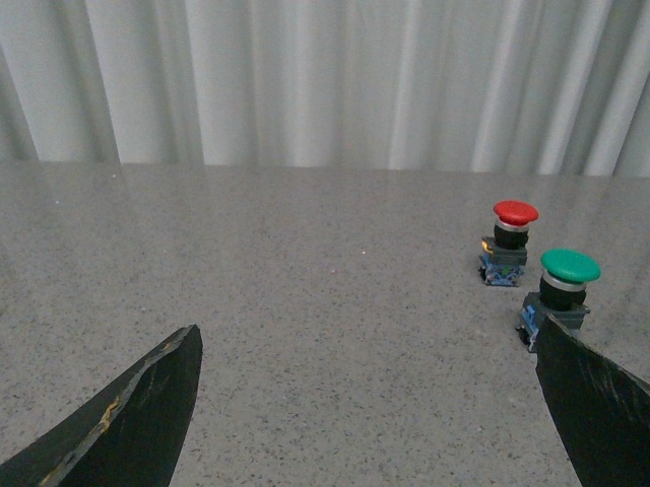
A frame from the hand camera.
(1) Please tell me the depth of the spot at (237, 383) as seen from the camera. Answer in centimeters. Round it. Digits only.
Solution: 28
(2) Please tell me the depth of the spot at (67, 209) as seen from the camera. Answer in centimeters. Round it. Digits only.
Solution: 53
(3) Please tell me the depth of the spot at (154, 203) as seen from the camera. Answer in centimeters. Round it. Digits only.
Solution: 55
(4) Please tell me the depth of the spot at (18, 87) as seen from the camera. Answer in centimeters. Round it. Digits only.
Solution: 64
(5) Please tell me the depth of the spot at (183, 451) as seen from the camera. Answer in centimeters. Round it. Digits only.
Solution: 23
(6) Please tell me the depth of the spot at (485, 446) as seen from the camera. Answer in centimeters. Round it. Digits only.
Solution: 24
